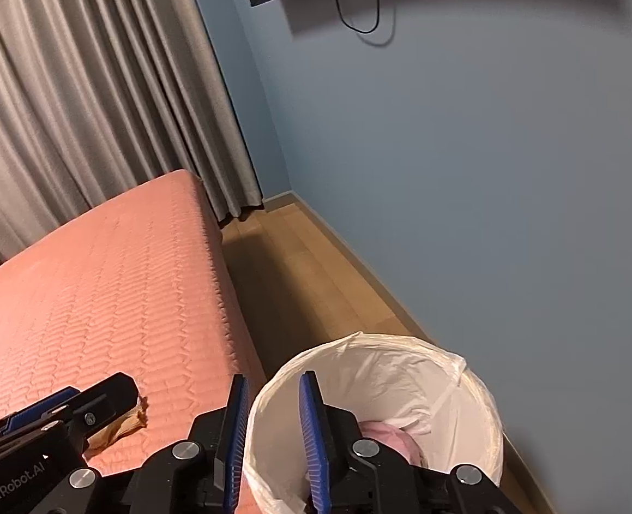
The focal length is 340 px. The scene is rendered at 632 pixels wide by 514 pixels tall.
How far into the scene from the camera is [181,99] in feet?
4.707

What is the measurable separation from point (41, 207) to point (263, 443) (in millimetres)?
1737

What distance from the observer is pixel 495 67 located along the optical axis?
0.391 m

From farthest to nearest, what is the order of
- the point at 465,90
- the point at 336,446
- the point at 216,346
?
the point at 465,90, the point at 216,346, the point at 336,446

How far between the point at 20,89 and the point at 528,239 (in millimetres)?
2012

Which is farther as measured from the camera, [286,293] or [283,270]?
[283,270]

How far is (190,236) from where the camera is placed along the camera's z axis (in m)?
0.712

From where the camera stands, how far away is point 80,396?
0.107 meters

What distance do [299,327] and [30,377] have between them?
843 millimetres

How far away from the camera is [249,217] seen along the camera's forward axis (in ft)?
6.062

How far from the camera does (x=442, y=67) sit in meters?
0.494

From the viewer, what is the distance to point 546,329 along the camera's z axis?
1.593 feet

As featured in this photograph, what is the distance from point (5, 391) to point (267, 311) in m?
0.920

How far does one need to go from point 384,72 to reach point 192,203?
0.599m

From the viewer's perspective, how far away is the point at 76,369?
0.423m

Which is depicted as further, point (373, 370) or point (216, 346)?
point (216, 346)

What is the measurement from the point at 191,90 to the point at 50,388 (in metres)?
1.478

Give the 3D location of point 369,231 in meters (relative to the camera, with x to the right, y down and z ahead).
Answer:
(0.177, -0.085, 1.100)

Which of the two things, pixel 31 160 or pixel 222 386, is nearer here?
pixel 222 386

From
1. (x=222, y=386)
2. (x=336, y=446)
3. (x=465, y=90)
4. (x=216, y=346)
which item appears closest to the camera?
(x=336, y=446)

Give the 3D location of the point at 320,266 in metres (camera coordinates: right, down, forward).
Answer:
(0.018, 0.038, 1.368)

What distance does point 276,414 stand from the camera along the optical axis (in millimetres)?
333

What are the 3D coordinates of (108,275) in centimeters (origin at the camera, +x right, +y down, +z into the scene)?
(-45.8, 2.9, 65.1)
